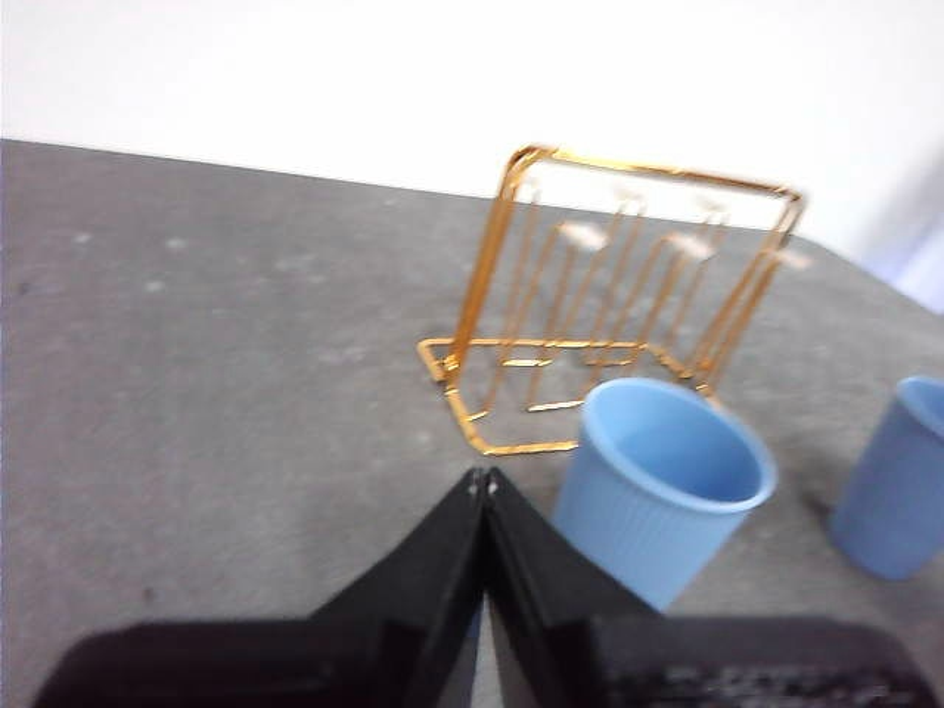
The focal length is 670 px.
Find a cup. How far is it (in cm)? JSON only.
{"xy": [667, 472], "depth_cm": 33.2}
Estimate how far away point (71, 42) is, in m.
0.600
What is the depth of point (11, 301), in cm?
42.0
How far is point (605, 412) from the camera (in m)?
0.309
